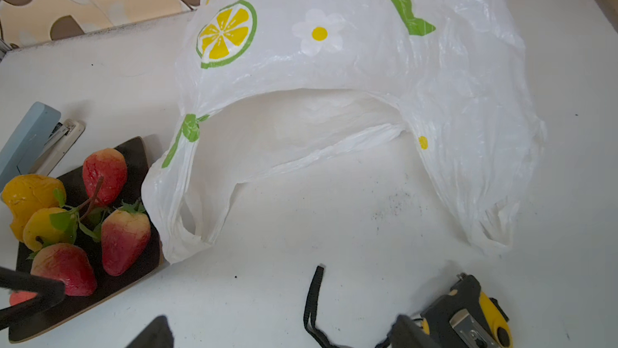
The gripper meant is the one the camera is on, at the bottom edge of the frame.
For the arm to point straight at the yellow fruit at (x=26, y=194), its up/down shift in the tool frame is 3.9 in down.
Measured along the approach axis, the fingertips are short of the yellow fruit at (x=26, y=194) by 9.9 in.
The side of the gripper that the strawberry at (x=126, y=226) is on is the left.
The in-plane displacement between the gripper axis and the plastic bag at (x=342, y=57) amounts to 2.0 in to the right and 2.5 in up.
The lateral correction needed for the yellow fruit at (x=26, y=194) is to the left.
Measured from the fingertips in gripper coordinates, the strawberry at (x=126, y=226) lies 6.7 in to the left, 4.2 in down and 7.8 in forward.
